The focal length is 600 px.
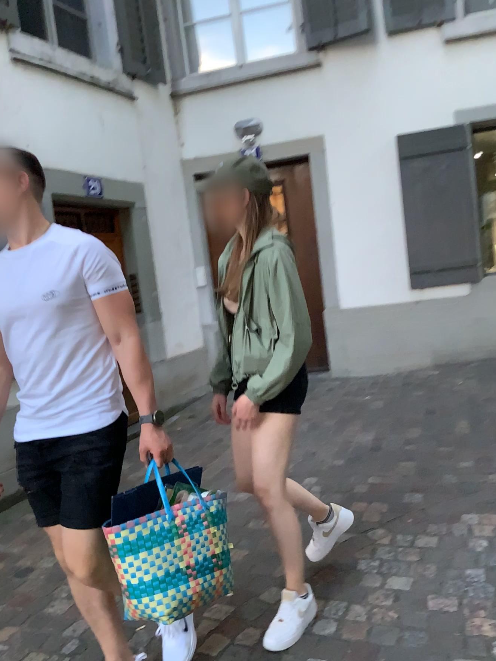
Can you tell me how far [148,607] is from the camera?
164 centimetres

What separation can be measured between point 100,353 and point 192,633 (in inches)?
41.0

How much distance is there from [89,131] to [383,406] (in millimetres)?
3092

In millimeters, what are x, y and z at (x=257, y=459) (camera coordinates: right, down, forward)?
(33, 450, 2085)

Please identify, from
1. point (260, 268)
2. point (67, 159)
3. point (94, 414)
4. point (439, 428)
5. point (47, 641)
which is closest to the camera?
point (94, 414)

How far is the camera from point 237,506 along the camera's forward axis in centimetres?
210

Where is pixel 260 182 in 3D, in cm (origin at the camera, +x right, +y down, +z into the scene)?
(4, -50, 203)

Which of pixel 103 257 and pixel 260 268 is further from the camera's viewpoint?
pixel 260 268

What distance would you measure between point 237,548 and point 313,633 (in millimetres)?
411

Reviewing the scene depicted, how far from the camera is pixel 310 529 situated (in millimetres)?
2520

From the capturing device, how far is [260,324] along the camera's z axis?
6.63 ft

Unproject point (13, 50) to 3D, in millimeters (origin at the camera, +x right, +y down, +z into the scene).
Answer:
(-1586, -1897, 4055)

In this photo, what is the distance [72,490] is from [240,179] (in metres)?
1.14

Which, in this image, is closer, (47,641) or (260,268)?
(260,268)

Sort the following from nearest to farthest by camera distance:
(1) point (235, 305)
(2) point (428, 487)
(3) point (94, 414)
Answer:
(3) point (94, 414), (1) point (235, 305), (2) point (428, 487)

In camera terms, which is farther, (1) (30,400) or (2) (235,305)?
(2) (235,305)

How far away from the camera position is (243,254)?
2.08m

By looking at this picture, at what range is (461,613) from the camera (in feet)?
6.80

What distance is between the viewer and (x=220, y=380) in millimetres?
2292

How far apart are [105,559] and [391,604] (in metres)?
1.06

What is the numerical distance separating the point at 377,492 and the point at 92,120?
11.4 feet

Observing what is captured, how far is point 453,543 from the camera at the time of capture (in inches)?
99.2

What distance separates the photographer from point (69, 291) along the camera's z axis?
175 centimetres
